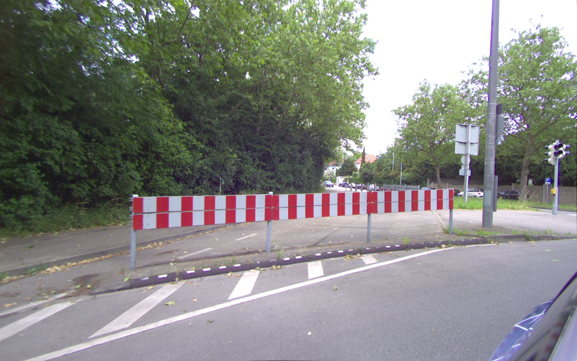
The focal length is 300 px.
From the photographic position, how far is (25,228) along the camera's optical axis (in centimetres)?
679

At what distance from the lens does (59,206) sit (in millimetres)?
8006

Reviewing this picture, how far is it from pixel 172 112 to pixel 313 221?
6875 mm

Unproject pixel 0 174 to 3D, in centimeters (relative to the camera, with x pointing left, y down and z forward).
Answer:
(599, -5, 628)

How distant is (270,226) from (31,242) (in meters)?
5.91

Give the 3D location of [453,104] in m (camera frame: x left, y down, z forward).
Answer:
(-17.93, -7.43, 31.72)

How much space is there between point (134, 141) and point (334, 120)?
56.9ft

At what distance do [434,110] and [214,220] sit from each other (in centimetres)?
3581

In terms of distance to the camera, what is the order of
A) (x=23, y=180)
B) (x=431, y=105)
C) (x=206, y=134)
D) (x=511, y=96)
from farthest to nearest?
(x=431, y=105)
(x=511, y=96)
(x=206, y=134)
(x=23, y=180)

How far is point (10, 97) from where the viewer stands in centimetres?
624

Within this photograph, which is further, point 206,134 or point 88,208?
point 206,134

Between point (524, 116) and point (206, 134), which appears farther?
point (524, 116)

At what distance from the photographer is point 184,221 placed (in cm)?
520

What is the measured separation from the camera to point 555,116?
2359 centimetres

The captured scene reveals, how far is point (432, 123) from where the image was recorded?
108 ft

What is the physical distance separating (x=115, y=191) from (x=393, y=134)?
122ft

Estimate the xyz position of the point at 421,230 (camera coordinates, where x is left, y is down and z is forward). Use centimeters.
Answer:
(-382, 145, 835)

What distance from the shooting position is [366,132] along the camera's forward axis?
28759mm

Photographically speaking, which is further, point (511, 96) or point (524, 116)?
point (524, 116)

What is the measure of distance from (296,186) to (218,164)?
34.1 ft

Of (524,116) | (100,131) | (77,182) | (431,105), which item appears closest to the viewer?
(77,182)

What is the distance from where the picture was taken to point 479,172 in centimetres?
4401

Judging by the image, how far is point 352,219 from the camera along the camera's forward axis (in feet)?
38.1
